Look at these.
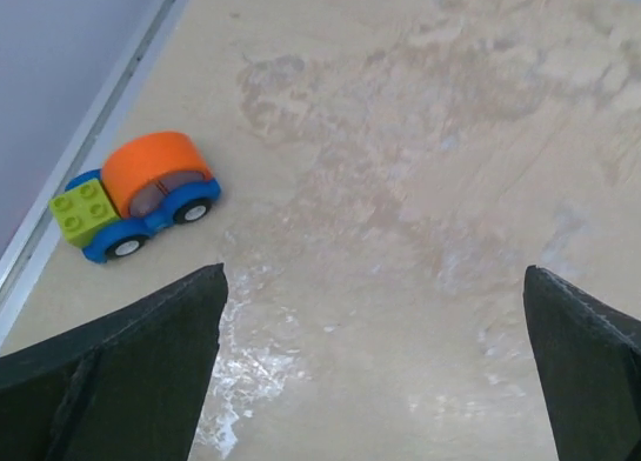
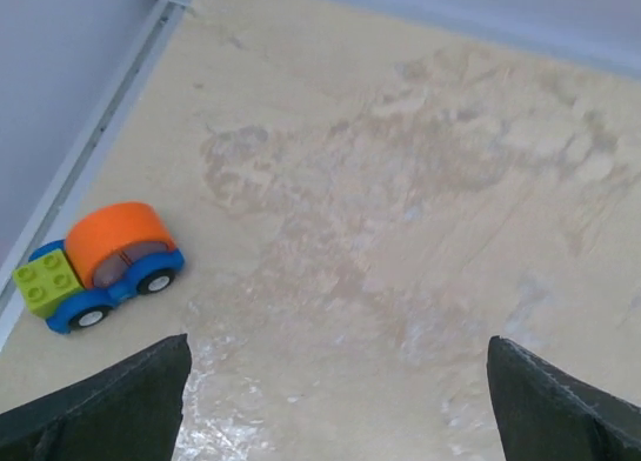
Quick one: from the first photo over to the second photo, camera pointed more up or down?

up

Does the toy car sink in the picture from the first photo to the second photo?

yes

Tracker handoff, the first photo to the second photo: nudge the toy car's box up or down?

down

